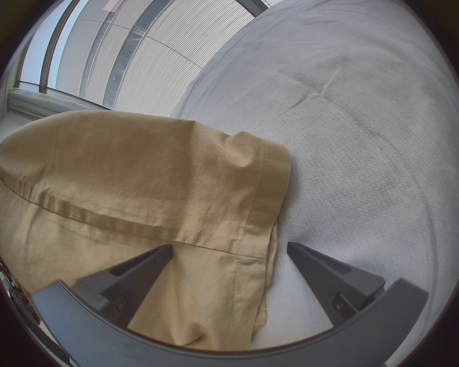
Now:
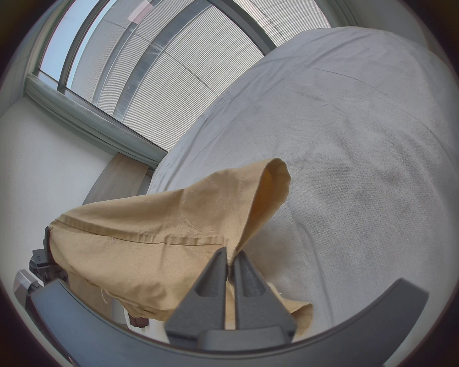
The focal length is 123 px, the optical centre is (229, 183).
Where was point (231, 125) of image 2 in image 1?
[226, 70]
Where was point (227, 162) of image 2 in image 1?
[227, 100]
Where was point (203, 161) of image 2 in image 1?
[196, 114]
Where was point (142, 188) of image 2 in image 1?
hidden
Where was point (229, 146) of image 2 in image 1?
[227, 86]
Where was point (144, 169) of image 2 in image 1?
hidden
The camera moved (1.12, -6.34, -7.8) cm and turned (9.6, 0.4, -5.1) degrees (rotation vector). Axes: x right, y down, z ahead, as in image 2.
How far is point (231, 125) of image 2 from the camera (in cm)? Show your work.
Match in image 1: (226, 70)
Lens distortion: too large to triangulate
Estimated depth ≈ 37.8 cm
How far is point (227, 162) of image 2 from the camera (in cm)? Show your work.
Match in image 1: (227, 100)
Lens distortion: too large to triangulate
Estimated depth ≈ 29.3 cm
